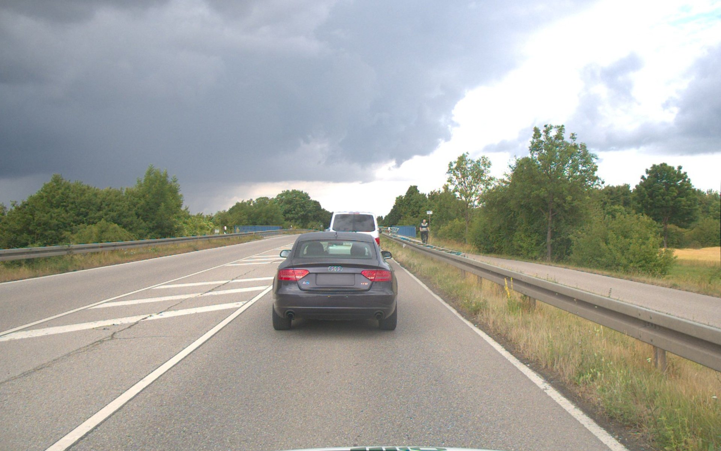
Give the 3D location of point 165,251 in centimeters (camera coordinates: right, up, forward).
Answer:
(-976, -139, 2947)

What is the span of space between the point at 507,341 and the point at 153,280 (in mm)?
11742

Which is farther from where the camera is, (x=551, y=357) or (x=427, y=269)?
(x=427, y=269)

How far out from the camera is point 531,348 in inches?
285

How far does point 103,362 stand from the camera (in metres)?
6.65

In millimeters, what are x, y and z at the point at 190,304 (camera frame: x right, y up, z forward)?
(-3381, -1509, 11685)

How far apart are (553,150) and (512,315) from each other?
18483mm

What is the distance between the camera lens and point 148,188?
40.8 meters

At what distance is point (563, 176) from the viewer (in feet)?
84.2

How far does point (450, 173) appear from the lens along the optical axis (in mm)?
43292

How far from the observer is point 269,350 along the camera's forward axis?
7.51 meters

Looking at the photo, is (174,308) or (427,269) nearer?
(174,308)

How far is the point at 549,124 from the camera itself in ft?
90.8

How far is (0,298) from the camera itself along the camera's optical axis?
12.3 metres

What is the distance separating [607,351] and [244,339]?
14.7ft

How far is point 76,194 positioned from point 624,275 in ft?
107

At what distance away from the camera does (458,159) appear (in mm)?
43716

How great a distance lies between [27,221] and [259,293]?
29.4m

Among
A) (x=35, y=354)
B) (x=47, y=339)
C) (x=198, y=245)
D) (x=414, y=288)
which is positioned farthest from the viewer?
(x=198, y=245)

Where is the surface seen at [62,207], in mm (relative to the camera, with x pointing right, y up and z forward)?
(-19072, 884, 38108)

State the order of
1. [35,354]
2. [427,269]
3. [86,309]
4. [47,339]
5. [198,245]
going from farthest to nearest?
[198,245], [427,269], [86,309], [47,339], [35,354]

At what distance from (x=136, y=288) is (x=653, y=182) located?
64131 millimetres

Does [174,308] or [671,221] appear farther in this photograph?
[671,221]
